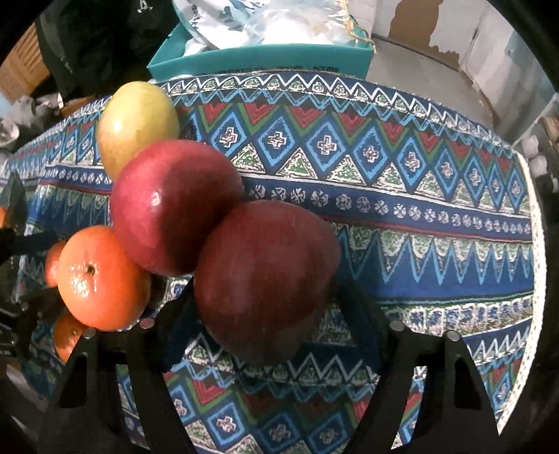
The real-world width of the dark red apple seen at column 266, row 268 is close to 55mm.
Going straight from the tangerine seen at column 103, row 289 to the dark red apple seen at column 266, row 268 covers 88mm.
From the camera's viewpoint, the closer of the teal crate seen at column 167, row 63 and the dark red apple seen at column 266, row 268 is the dark red apple.
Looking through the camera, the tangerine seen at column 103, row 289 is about 84mm away.
